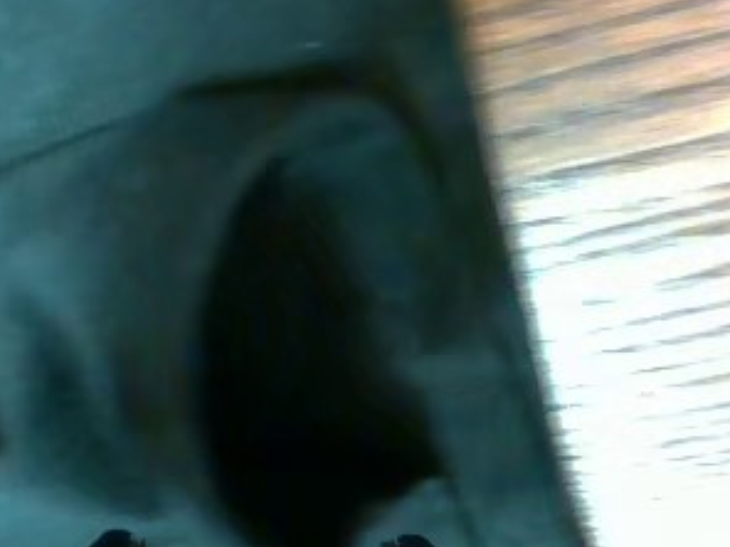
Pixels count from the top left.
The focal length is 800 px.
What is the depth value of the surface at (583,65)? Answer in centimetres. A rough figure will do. 10 cm.
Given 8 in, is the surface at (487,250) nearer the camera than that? Yes.
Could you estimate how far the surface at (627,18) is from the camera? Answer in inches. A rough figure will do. 4 in.
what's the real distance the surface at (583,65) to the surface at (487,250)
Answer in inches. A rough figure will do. 1 in.
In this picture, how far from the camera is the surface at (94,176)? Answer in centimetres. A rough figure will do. 11 cm.
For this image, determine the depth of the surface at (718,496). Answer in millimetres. 135 mm.
